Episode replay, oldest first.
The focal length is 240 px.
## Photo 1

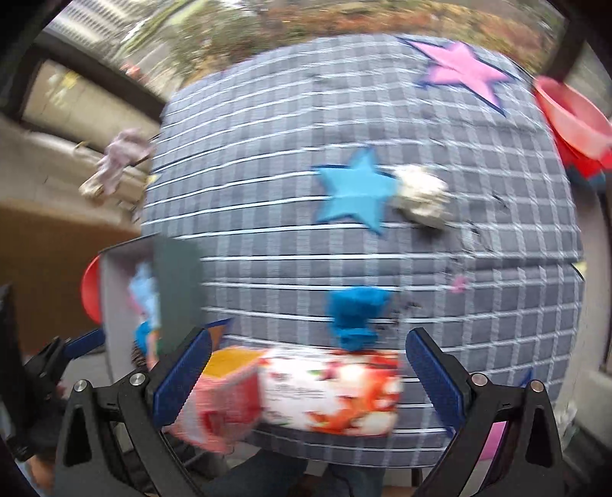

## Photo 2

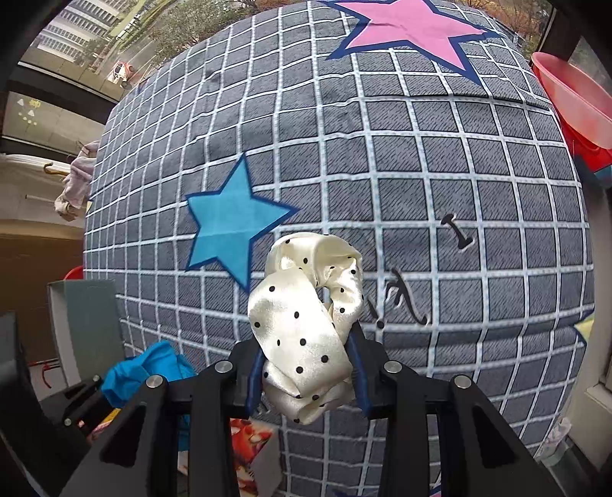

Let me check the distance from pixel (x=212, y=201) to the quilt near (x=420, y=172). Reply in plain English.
19.4 cm or so.
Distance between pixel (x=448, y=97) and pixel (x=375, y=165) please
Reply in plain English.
That's roughly 10.6 cm.
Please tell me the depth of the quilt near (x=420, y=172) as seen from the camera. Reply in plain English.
It's roughly 16.0 cm from the lens.
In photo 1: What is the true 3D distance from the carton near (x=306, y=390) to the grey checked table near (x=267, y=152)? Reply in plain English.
The distance is about 32.5 cm.
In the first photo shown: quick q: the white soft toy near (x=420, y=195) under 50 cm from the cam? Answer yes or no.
yes
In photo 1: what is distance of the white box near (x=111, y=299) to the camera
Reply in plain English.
I'd say 33.0 cm.
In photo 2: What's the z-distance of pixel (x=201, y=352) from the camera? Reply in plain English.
The depth is 22.1 cm.
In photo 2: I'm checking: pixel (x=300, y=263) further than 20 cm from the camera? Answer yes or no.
no
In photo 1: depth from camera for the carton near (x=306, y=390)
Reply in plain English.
Approximately 22.0 cm.
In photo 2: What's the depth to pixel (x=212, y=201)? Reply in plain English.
That's 22.0 cm.
